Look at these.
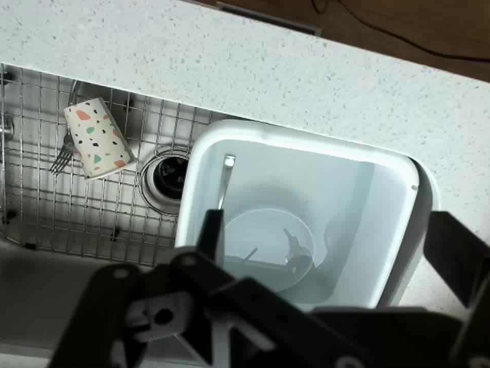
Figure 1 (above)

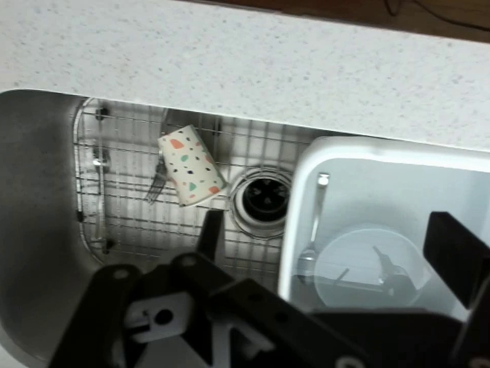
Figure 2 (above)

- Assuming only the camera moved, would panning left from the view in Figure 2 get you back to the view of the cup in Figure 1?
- no
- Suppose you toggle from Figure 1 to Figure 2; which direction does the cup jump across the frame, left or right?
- right
